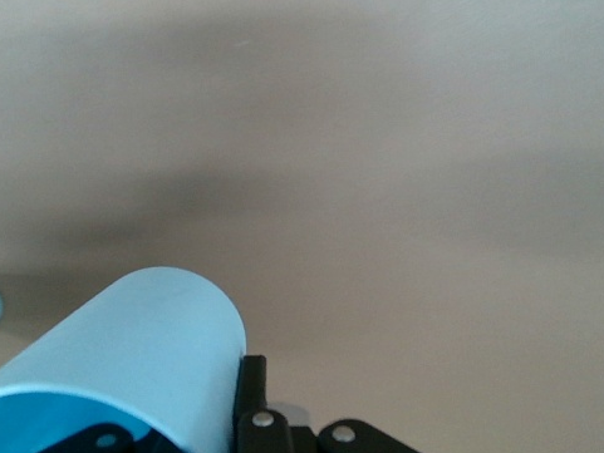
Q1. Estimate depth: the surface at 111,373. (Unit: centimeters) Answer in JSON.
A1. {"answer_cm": 9.7}

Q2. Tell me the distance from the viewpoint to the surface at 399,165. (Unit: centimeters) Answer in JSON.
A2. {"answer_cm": 34.3}

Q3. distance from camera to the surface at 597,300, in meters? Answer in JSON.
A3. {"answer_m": 0.372}

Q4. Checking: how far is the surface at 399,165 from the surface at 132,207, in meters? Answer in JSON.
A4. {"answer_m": 0.209}

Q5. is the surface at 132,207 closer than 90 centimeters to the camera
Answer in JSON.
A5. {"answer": true}

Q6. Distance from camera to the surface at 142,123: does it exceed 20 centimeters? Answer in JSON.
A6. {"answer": true}

